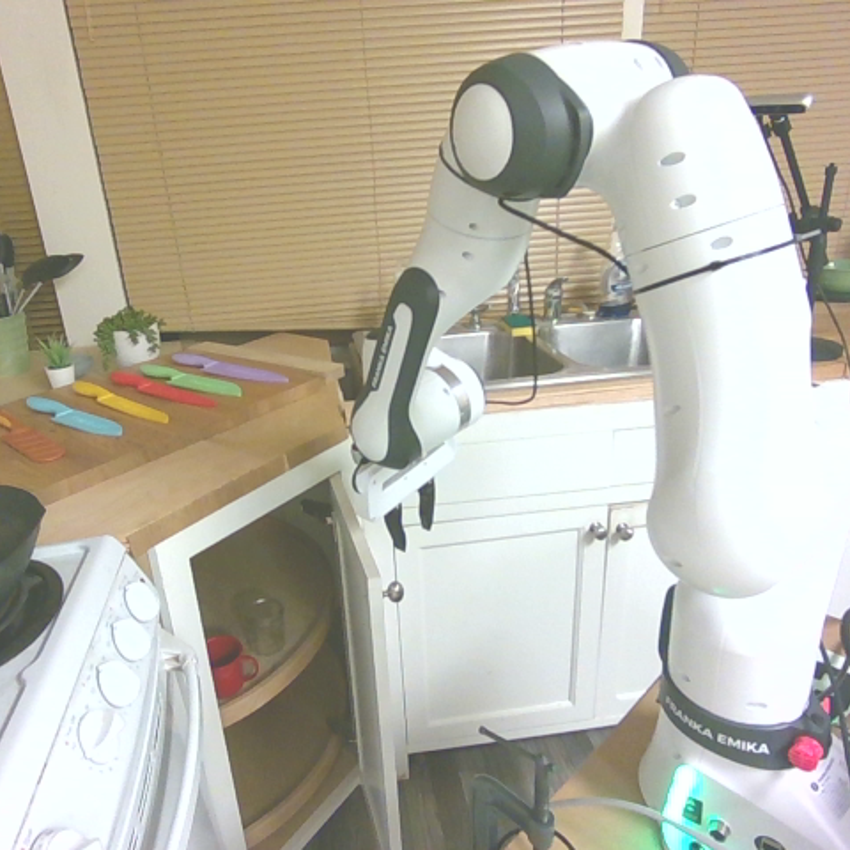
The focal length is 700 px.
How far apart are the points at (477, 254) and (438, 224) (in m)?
0.050
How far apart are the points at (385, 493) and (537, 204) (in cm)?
45.7
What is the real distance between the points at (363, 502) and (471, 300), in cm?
35.5
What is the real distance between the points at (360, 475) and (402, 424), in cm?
18.3
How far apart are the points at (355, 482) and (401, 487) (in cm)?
8.4
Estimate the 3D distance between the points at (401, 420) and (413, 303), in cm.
13.9
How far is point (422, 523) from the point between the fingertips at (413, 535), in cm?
2.7
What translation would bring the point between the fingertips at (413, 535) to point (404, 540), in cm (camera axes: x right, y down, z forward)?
-1.6, 0.3, -3.4
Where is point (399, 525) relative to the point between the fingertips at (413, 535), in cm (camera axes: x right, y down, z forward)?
-2.5, -2.4, -5.4
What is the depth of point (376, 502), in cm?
97.0
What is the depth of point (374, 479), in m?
0.953
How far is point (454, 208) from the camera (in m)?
0.676
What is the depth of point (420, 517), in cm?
109.9
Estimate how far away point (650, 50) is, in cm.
55.9
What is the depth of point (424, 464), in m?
1.026
